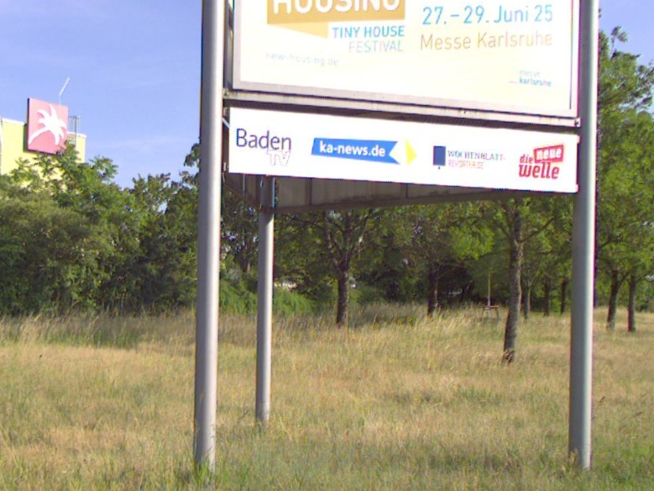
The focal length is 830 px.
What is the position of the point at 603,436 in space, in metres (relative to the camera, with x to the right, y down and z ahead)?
(2.69, 1.86, 9.06)

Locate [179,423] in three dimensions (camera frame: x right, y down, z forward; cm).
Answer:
(-165, 193, 923)

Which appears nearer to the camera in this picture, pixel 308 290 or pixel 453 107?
pixel 453 107

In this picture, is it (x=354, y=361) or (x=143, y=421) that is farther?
(x=354, y=361)

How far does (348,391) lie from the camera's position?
13078 millimetres

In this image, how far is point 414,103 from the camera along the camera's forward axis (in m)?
6.73

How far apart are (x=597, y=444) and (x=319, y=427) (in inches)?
104

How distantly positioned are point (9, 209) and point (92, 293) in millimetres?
7249

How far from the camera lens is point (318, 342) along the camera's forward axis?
22825 mm

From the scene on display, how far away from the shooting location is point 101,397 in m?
11.2

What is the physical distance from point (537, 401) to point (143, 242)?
31.2m

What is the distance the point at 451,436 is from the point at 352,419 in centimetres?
120

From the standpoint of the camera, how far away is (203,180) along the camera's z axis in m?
5.90

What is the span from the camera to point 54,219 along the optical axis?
35289mm

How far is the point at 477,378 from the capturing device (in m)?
15.2

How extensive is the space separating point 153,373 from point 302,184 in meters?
6.36

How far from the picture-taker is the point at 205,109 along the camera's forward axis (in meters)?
5.93

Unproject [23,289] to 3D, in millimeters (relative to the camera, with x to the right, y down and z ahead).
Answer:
(-12500, 1710, 32948)

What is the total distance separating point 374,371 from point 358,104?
35.4 feet

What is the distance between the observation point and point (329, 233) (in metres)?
28.9

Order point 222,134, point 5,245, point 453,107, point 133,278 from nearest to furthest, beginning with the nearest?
point 222,134, point 453,107, point 5,245, point 133,278

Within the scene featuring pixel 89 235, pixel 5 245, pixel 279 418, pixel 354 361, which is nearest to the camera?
pixel 279 418

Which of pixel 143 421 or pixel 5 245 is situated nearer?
pixel 143 421
